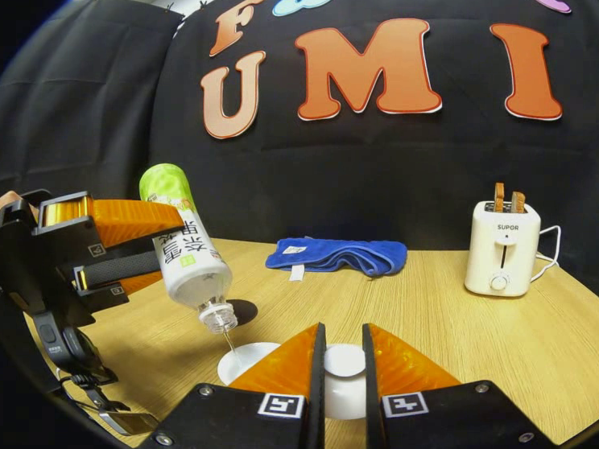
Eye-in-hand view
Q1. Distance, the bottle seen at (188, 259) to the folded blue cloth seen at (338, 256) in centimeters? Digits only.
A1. 39.3

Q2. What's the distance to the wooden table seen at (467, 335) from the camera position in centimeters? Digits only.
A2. 24.9

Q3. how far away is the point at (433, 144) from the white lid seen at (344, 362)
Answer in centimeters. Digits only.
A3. 51.3

